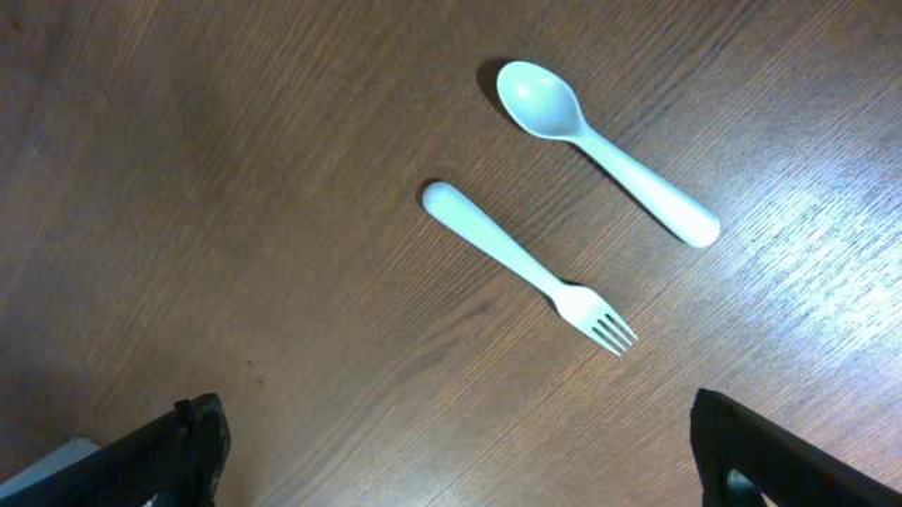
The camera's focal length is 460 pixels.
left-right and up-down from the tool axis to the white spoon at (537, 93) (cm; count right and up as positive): [5, 5]
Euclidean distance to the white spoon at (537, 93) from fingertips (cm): 21
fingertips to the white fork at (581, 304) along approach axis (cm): 18
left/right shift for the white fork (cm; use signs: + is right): 8
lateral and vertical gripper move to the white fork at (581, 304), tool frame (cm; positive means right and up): [8, -8]
